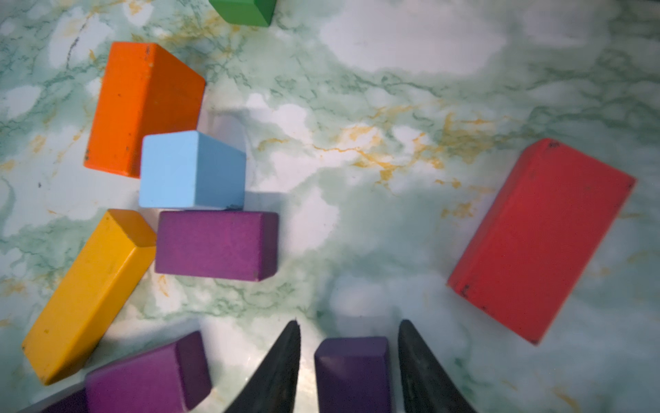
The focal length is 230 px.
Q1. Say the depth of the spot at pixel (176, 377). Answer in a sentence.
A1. I'd estimate 10.7 cm.

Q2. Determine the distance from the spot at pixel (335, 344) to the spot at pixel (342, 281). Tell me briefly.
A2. Just about 2.4 cm.

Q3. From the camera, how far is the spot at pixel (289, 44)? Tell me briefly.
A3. 12.6 cm or so.

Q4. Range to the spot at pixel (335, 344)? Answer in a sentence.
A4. Its depth is about 9.9 cm.

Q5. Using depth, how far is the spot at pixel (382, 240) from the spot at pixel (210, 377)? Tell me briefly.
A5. Looks like 11.0 cm.

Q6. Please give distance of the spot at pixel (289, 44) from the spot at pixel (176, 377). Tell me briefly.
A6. Approximately 16.4 cm.

